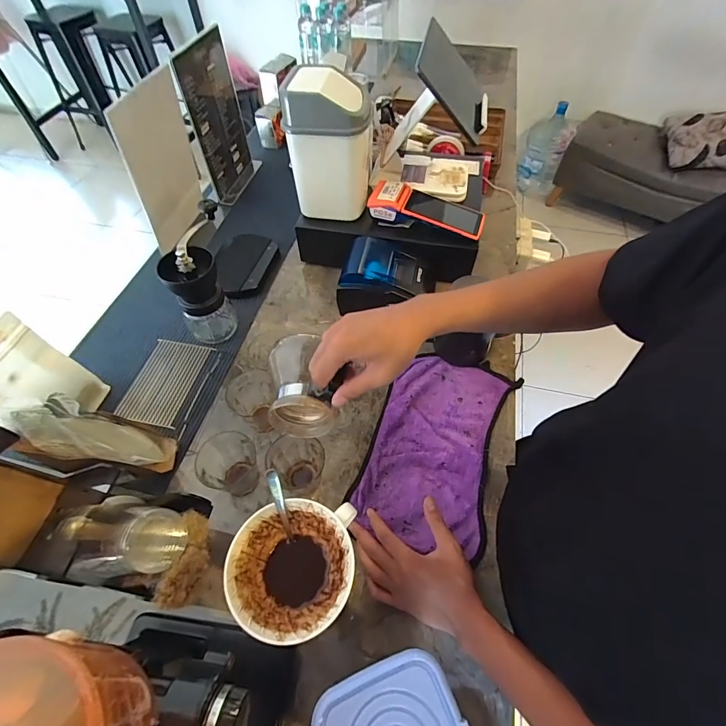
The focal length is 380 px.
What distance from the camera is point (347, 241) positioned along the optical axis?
77.0 cm

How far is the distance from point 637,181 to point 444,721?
265.7cm

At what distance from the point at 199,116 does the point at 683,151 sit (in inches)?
96.08

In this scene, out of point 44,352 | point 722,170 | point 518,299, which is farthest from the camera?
point 722,170

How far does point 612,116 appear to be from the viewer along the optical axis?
7.206ft

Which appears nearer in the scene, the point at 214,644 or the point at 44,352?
the point at 214,644

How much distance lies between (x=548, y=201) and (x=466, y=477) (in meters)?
2.461

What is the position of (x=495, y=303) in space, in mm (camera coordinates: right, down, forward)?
(136, -61, 394)

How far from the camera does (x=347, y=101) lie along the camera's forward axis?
2.175ft

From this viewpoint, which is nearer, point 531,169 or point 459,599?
point 459,599

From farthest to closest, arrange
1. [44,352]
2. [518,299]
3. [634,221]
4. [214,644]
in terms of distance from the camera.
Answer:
[634,221] > [44,352] > [214,644] > [518,299]

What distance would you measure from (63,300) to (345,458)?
86.07 inches

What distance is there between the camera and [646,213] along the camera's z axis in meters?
2.185

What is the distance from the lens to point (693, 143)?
1998 mm

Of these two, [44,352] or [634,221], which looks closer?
[44,352]

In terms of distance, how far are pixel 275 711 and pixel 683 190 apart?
275.7cm

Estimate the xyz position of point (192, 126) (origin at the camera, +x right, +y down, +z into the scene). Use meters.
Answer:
(-0.367, -0.509, 0.820)

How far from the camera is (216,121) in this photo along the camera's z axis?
2.891ft

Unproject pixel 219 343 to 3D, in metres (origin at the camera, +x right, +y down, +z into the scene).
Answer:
(-0.266, -0.036, 0.706)

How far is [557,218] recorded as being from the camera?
2.459m

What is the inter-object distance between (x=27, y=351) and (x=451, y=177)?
805 millimetres

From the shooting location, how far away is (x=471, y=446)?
587mm

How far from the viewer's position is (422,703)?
28.6cm
